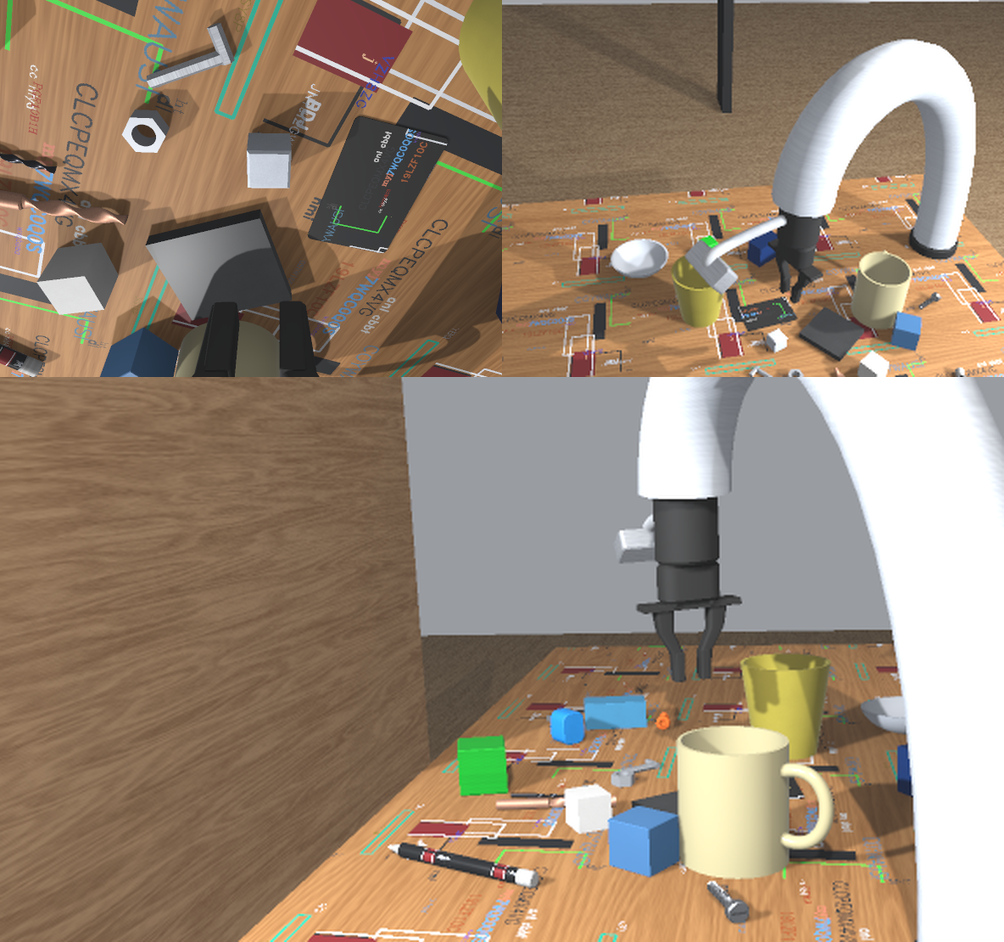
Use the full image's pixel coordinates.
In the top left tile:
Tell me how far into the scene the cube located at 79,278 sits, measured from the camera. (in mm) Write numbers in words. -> Two hundred forty-two millimetres
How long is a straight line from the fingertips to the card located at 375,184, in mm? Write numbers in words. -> One hundred twenty millimetres
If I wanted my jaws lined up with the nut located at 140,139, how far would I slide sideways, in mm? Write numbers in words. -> Sixty-five millimetres to the left
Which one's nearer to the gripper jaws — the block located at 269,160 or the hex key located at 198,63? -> The block
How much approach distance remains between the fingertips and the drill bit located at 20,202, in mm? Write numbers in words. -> Ninety-one millimetres
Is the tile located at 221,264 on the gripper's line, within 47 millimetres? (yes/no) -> No
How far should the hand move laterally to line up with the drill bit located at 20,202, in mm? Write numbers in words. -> One hundred forty-one millimetres to the left
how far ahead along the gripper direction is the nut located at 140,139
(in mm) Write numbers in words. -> Ninety-six millimetres
